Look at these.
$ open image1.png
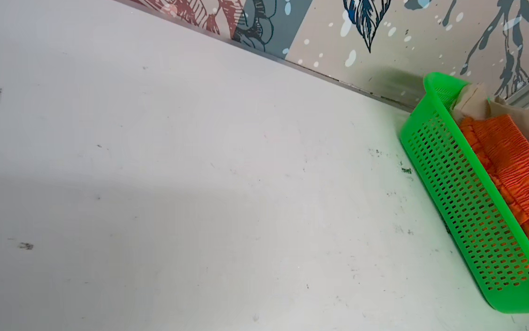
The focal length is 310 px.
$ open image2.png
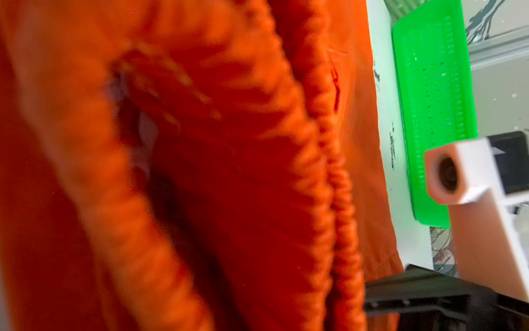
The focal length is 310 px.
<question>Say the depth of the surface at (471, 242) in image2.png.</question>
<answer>16.3 centimeters</answer>
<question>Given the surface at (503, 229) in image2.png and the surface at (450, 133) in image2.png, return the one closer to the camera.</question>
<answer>the surface at (503, 229) in image2.png</answer>
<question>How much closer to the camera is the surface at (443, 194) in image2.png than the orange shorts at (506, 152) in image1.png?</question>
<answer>21.1 centimeters</answer>
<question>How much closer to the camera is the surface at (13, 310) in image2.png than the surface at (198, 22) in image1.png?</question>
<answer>37.7 centimeters</answer>
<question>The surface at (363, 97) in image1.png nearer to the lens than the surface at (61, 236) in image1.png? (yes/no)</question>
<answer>no</answer>
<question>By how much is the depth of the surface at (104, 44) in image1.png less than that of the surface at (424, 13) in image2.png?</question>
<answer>11.8 centimeters</answer>
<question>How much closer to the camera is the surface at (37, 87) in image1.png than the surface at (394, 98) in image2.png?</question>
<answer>18.2 centimeters</answer>
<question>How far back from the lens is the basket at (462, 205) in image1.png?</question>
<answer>41.2 centimeters</answer>
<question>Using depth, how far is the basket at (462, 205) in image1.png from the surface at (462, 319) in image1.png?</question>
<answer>14.2 centimeters</answer>
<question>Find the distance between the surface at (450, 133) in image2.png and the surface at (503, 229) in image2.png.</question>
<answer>31.8 centimeters</answer>
